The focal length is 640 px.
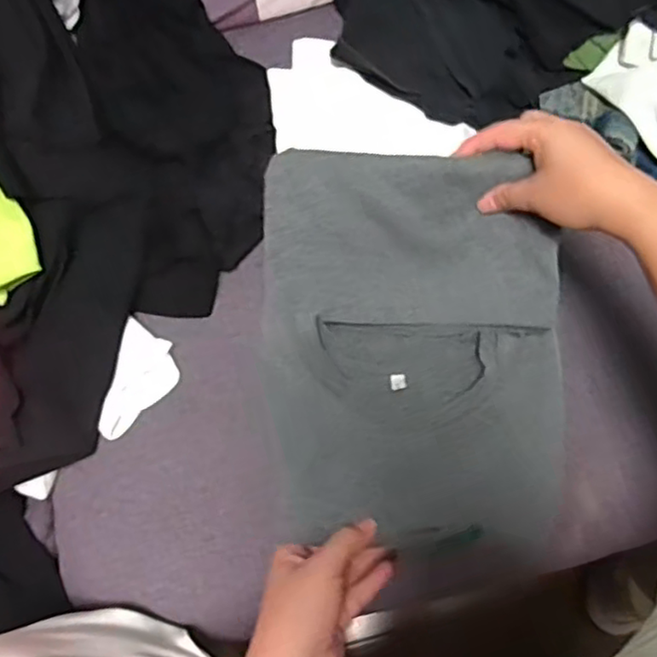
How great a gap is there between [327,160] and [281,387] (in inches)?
7.98

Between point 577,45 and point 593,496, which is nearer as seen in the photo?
point 593,496

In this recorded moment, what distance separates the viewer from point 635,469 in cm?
57.1

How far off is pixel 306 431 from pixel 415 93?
15.28 inches

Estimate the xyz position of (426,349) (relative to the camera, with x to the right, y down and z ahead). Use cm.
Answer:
(8.9, 2.2, 55.3)

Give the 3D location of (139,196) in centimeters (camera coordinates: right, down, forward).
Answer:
(-17.8, -12.2, 64.8)

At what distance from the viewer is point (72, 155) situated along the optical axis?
1.984ft

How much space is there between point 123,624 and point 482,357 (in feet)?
1.20

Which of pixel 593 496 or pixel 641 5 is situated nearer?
pixel 593 496

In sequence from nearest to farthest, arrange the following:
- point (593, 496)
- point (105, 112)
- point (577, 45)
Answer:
point (593, 496)
point (105, 112)
point (577, 45)

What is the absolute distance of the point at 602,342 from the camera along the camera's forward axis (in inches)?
24.15

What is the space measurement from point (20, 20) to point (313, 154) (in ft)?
0.82

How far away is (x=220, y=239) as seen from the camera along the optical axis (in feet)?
2.09

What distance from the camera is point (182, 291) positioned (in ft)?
2.08

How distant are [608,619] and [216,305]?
687mm

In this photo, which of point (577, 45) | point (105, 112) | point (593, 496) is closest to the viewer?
point (593, 496)

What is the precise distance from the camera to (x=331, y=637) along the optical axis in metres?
0.40

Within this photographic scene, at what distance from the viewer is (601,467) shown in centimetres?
56.7

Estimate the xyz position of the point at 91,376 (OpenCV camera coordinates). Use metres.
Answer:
(-0.216, 0.049, 0.612)

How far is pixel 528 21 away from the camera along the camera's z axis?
0.68m

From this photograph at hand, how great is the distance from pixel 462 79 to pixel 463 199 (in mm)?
194

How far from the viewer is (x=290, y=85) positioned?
27.35 inches
